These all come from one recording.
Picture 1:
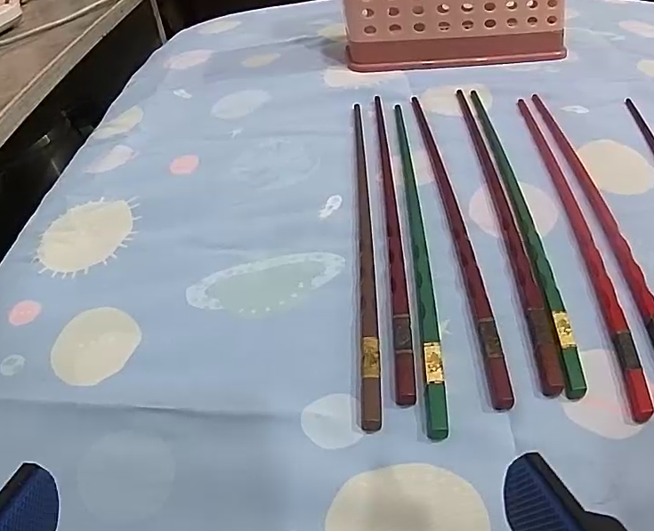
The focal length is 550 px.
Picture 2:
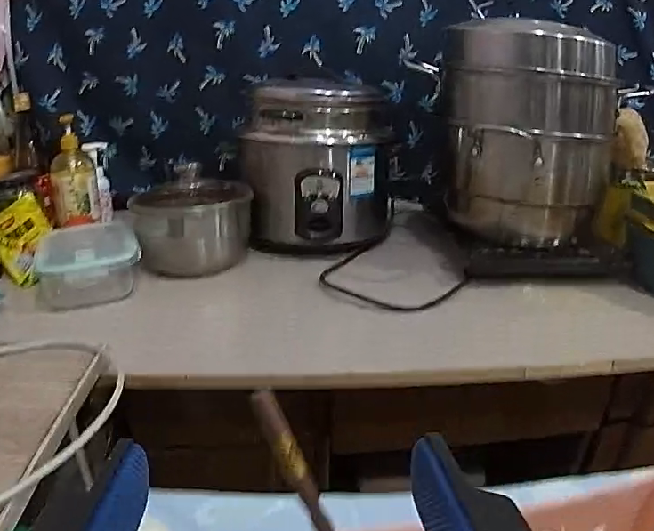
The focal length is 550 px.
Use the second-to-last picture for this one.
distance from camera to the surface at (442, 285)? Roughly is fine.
about 24 centimetres

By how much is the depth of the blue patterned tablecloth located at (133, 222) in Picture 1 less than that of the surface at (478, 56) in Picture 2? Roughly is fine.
40 centimetres

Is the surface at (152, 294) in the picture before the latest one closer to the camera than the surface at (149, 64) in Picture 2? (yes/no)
yes

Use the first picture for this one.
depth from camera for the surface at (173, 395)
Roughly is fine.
about 22 centimetres

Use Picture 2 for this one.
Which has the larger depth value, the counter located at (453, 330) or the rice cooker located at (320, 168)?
the rice cooker

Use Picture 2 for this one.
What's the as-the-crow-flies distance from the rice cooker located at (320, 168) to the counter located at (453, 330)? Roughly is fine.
about 31 centimetres

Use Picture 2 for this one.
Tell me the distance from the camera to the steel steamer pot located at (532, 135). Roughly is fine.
about 69 centimetres

